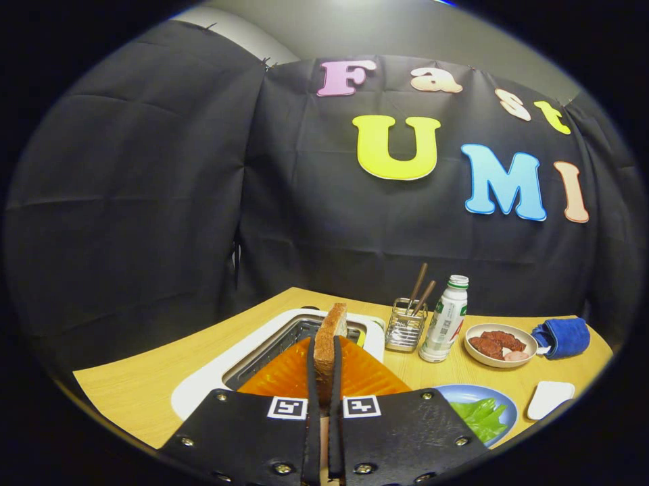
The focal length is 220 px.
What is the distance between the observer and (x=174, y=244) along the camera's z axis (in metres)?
0.568

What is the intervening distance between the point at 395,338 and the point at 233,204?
0.741 metres

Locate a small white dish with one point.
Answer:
(551, 398)

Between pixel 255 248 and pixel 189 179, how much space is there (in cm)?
39.2

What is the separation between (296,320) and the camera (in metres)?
0.238

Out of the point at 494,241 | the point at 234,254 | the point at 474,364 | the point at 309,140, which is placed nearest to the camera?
the point at 474,364

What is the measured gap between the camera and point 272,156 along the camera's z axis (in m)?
0.750

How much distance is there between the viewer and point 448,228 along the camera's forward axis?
0.606m

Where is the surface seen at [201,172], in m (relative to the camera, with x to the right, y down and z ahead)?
(-0.418, -0.276, 0.614)

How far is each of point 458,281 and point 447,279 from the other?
34.6cm

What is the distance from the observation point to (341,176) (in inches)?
27.30

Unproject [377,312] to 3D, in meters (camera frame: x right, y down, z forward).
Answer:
(0.154, 0.233, 0.591)

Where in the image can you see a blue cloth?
[564, 336]

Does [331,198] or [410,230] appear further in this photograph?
[331,198]

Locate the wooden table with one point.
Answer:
(138, 391)

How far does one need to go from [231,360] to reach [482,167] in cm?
84.4

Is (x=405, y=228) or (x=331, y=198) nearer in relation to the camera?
(x=405, y=228)

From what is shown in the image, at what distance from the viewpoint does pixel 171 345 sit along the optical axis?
0.308 meters

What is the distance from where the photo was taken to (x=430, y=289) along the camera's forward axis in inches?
16.32

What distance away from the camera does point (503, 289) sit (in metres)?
0.540

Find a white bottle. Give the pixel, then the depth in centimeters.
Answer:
[447, 320], 30.9 centimeters

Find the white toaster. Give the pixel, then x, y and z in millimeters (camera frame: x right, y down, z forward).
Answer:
(201, 388), at (-85, 114, 95)

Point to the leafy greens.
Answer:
(482, 415)
